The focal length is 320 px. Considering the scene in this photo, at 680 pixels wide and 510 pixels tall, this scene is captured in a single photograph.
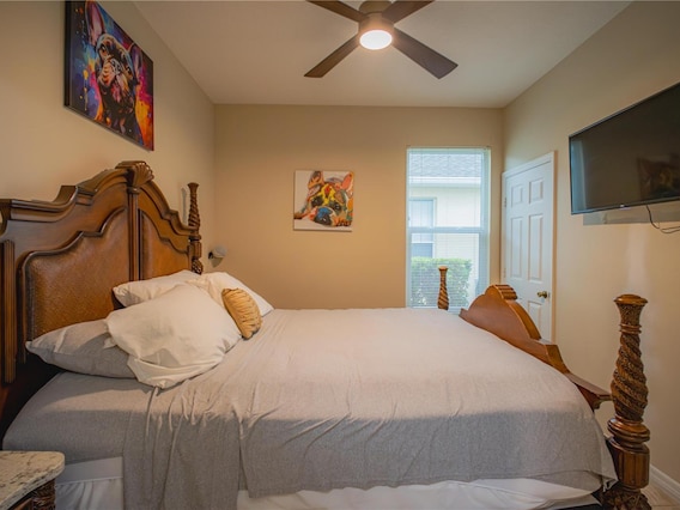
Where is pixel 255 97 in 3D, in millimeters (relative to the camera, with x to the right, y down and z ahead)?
(-823, -1538, 3149)

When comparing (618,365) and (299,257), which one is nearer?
(618,365)

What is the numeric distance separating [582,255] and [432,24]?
1896 millimetres

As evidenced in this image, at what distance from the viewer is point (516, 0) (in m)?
1.87

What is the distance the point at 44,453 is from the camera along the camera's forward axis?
0.87 metres

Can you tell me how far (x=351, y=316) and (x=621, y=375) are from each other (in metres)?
1.53

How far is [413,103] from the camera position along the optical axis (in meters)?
3.25

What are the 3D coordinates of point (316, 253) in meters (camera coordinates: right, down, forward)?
(-0.24, -0.02, 3.35)

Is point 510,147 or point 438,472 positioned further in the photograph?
point 510,147

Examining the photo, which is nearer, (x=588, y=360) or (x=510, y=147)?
(x=588, y=360)

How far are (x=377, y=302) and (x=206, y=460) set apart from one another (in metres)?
2.51

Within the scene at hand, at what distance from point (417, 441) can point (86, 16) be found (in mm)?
2301

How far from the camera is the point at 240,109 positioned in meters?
3.30

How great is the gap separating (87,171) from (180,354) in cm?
107

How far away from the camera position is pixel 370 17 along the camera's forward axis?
5.28 ft

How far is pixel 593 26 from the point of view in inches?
82.6

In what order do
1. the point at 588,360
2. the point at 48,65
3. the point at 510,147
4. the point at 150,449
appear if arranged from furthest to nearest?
the point at 510,147
the point at 588,360
the point at 48,65
the point at 150,449

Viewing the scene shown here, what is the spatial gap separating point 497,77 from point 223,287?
2.80m

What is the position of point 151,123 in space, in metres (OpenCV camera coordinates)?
(-1.22, -0.85, 2.10)

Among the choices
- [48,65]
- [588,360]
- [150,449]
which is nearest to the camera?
[150,449]

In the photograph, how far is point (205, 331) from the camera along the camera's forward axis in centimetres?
134

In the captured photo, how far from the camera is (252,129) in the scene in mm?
3308

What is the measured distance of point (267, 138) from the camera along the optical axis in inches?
130
